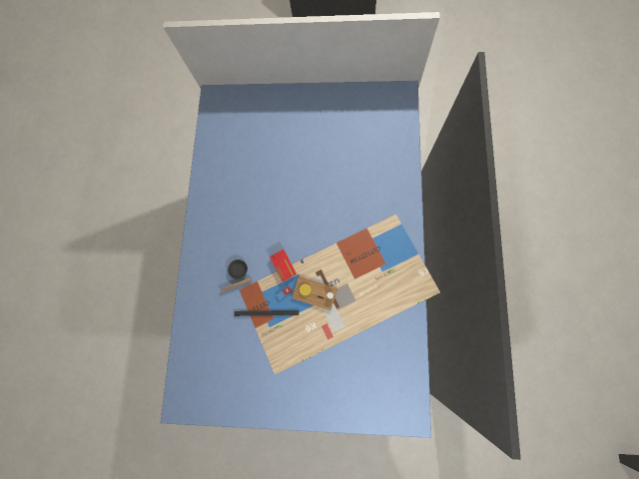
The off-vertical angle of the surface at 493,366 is 0°.
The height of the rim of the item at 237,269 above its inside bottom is 0.011 m.
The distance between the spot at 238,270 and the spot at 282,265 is 0.147 m.
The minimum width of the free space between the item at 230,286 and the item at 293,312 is 0.071 m.
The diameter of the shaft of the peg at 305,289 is 0.035 m.
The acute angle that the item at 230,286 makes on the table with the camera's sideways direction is 21°.
